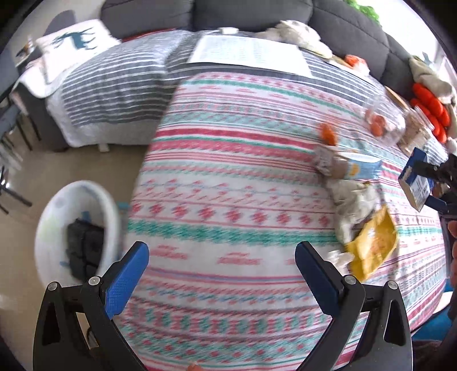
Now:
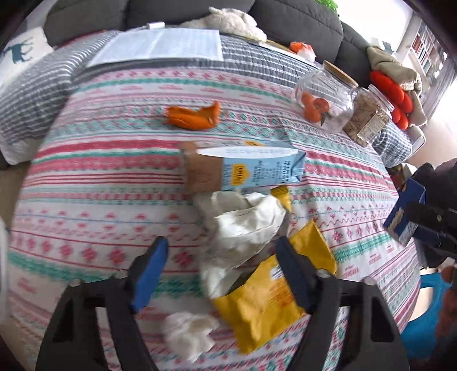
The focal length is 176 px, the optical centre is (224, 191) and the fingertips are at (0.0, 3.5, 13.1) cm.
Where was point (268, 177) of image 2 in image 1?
[364, 174]
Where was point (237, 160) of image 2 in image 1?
[354, 161]
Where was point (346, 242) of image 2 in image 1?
[401, 224]
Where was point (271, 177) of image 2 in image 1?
[367, 174]
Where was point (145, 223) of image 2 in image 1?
[299, 196]
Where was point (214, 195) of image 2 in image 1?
[340, 181]
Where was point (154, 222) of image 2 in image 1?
[304, 196]
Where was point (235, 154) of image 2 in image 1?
[354, 158]
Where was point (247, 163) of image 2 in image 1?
[358, 164]
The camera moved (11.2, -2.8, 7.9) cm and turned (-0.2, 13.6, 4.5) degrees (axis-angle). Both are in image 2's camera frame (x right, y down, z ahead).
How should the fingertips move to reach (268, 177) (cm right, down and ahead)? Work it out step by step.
Match in image 1: (364, 174)
Lens distortion: too large to triangulate
Depth ~ 15.6 cm
Right of the camera = (x - centre x) * depth / focal length = (268 - 224) * 15.6 / 176 = 3.9 cm
Down from the camera = (y - centre y) * depth / focal length = (177 - 191) * 15.6 / 176 = -1.2 cm
From the fingertips = (right, down, depth) - fingertips = (3.9, -1.2, 15.6) - (0.0, 3.5, 13.1) = (3.9, -4.7, 2.5) cm
Would closing now pinch that exact spot? no
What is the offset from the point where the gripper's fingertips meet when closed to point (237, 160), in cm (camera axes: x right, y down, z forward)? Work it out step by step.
Match in image 1: (354, 161)
Lens distortion: too large to triangulate
Depth ~ 13.8 cm
Right of the camera = (x - centre x) * depth / focal length = (237 - 224) * 13.8 / 176 = 1.0 cm
Down from the camera = (y - centre y) * depth / focal length = (160 - 191) * 13.8 / 176 = -2.4 cm
From the fingertips = (right, down, depth) - fingertips = (1.0, -2.4, 13.8) - (0.0, 3.5, 13.1) = (1.0, -5.9, 0.7) cm
Would closing now pinch that exact spot? no
